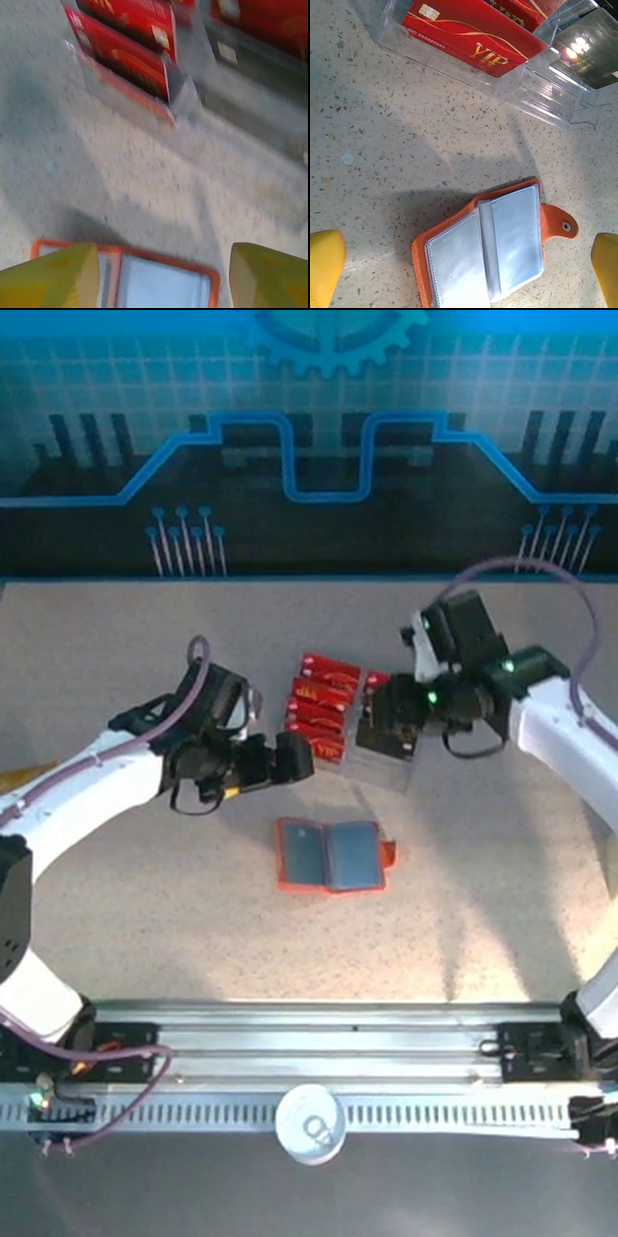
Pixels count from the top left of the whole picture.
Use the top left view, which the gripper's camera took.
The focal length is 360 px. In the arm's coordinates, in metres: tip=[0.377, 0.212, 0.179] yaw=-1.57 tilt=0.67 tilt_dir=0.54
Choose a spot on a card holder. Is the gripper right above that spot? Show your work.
Card holder: pixel (157, 302)
Where the gripper would land: (253, 201)
Error right in the image ≈ -0.069 m
Error up in the image ≈ -0.075 m
Image right, in the arm's axes = (cos(yaw), sin(yaw)) = (cos(-1.57), sin(-1.57)) = (0.001, -1.000)
Image up, in the arm's axes = (-sin(yaw), cos(yaw)) = (1.000, 0.001)
Move = error right × image right + error up × image up = -0.069 × (0.001, -1.000) + (-0.075) × (1.000, 0.001) = (-0.075, 0.069) m
Target = tip + move = (0.377, 0.212) + (-0.075, 0.069) = (0.302, 0.281) m
Distance to move = √((-0.075)² + 0.069²) = 0.102 m
Lined up (within 0.02 m)? 0.102 ≥ 0.02, so no
